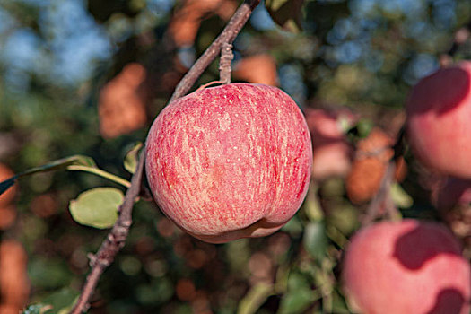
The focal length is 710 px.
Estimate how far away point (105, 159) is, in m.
0.57
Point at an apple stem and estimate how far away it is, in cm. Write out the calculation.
Pixel: (225, 63)
Edge pixels: (223, 83), (227, 42)
Span in pixels = √((227 − 223)² + (83 − 42)²) = 41 px
Physical span ≈ 2.0 cm
Distance = focal length × physical span / span in pixels = 710 × 2.0 / 41 = 34.6 cm
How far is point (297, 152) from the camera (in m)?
0.34
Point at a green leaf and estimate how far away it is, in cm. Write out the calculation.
Pixel: (97, 207)
Edge pixels: (72, 214), (123, 199)
Span in pixels = √((123 − 72)² + (214 − 199)²) = 53 px
Physical span ≈ 2.9 cm
Distance = focal length × physical span / span in pixels = 710 × 2.9 / 53 = 38.8 cm
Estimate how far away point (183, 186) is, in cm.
33.1
